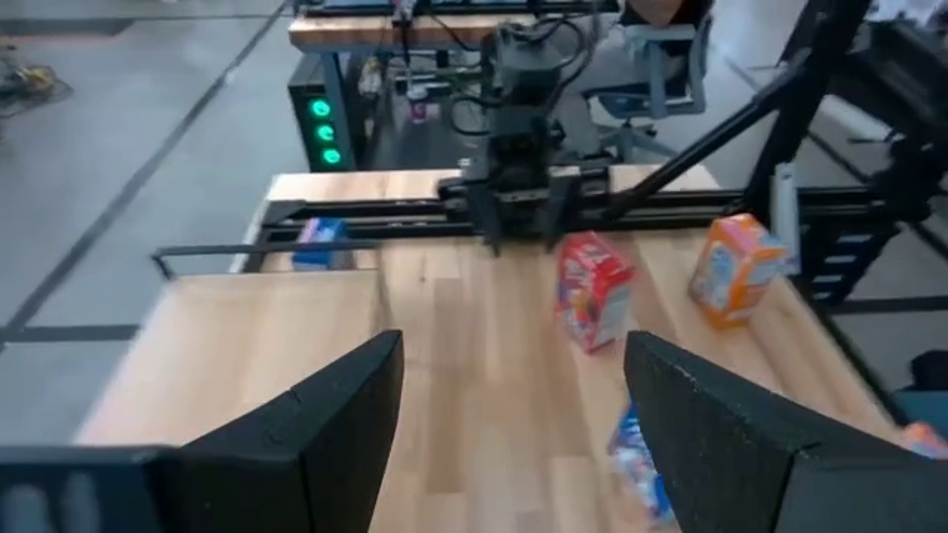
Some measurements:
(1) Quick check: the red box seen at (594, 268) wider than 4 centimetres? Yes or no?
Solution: Yes
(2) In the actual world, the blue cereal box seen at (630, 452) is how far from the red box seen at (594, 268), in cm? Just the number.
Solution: 17.9
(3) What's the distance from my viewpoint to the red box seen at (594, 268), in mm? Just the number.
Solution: 496
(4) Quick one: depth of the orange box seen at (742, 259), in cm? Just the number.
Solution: 52.6
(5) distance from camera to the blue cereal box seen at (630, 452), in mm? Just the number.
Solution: 420
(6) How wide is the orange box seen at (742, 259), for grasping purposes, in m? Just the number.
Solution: 0.082
